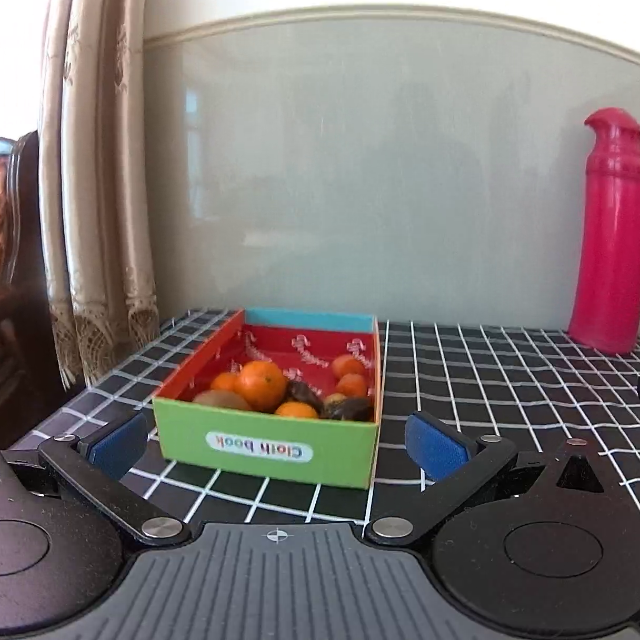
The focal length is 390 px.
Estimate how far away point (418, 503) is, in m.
0.067
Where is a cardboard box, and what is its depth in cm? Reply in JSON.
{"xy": [308, 451], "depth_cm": 26.2}
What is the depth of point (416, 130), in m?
0.567
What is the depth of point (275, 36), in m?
0.574
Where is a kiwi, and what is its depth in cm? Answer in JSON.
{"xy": [215, 398], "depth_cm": 29.5}
